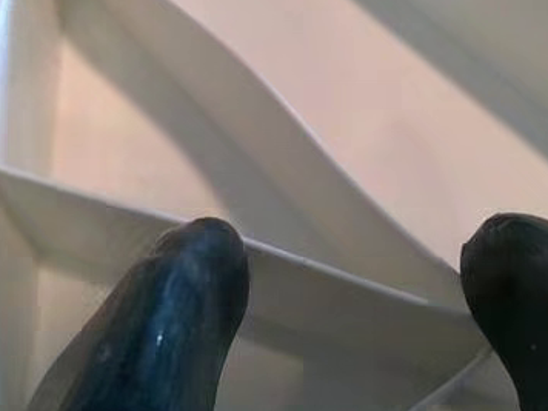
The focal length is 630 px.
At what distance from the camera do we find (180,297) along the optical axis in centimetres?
7.4

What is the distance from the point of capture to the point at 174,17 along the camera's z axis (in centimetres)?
15.8

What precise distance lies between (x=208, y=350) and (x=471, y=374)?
4.3cm

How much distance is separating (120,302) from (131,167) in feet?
0.237

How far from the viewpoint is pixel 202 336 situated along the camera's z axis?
0.077 m

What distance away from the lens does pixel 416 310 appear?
9.8cm

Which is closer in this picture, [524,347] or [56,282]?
[524,347]

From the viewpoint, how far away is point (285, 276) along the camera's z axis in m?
0.106

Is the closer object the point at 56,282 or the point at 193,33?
the point at 56,282

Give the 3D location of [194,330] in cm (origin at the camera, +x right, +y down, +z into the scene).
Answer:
(-0.9, 1.5, 7.3)

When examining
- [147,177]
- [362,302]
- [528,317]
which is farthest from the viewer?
[147,177]

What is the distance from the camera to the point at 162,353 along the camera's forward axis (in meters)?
0.066

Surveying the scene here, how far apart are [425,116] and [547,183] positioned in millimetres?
32

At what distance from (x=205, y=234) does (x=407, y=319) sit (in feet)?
0.116

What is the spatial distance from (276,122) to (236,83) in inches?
0.59

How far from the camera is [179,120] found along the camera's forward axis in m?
0.147

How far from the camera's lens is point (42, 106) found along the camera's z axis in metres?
0.143

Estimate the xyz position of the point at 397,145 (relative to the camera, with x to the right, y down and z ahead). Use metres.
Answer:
(0.029, -0.014, 0.143)

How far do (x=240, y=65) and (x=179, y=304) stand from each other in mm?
88

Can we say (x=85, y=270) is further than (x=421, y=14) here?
No

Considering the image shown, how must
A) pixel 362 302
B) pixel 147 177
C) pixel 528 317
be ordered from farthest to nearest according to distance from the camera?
pixel 147 177, pixel 362 302, pixel 528 317

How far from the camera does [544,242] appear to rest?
0.080 m

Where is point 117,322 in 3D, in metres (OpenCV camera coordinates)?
(-0.017, 0.012, 0.068)
